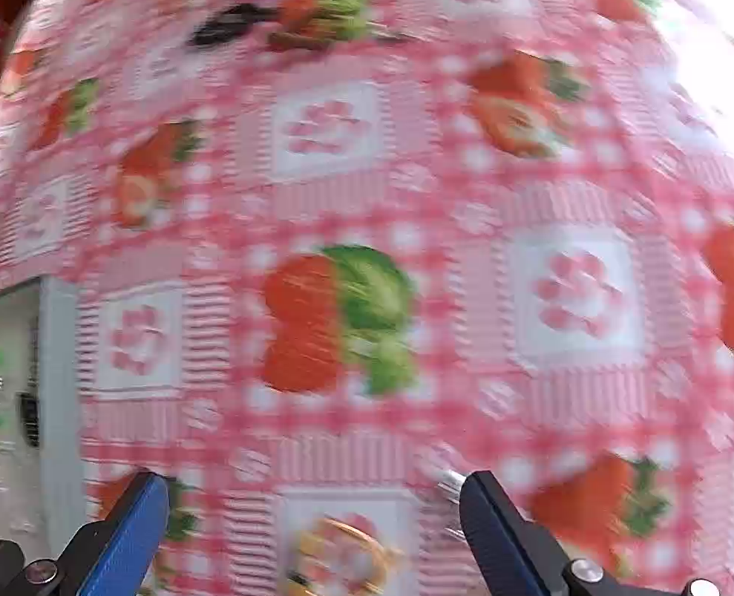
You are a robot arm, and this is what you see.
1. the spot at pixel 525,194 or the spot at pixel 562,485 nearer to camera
The spot at pixel 562,485.
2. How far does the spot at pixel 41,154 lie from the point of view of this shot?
13.4 inches.
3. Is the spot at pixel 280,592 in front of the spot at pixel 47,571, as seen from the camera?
No.
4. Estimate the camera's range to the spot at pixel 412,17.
11.3 inches.
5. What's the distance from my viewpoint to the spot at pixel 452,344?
8.7 inches.
